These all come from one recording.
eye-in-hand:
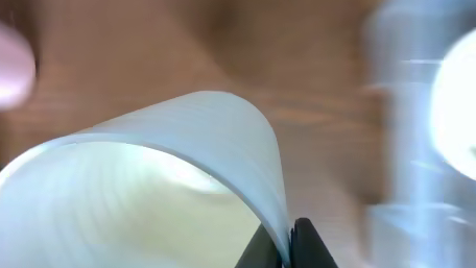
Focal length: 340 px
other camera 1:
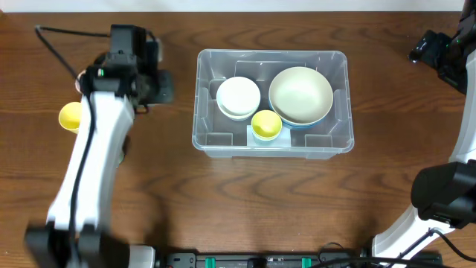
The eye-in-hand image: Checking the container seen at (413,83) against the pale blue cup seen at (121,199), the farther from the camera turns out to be the container.
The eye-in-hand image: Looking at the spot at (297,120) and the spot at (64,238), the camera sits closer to the spot at (64,238).
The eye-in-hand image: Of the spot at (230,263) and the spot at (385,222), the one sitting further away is the spot at (385,222).
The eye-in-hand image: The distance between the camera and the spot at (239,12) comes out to 301 millimeters.
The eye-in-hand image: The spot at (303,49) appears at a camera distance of 297 millimeters.
